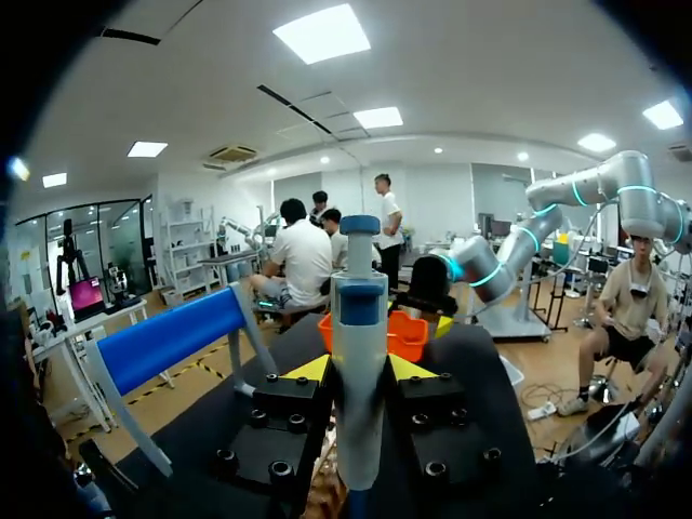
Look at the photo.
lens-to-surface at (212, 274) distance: 4.28 m.
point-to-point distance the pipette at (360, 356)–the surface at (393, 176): 5.49 m.
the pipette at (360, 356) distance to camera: 0.09 m.
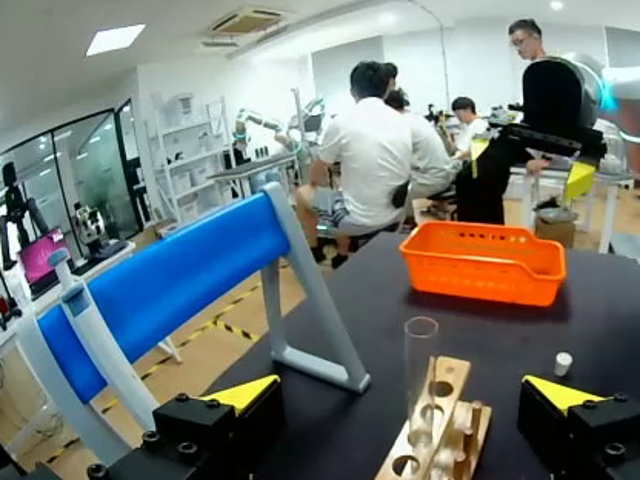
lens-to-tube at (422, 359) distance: 0.18 m.
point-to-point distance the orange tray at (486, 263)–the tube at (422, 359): 0.35 m.
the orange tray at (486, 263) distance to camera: 0.47 m.
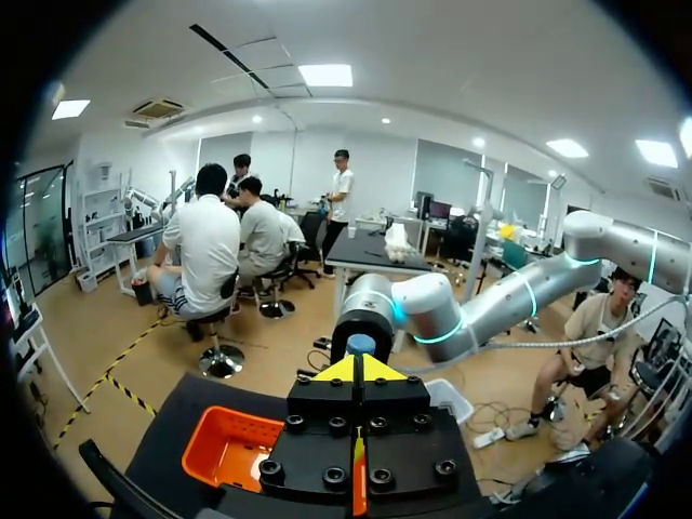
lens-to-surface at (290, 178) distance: 4.60 m.
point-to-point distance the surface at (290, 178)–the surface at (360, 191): 1.57 m.
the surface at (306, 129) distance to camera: 4.20 m.
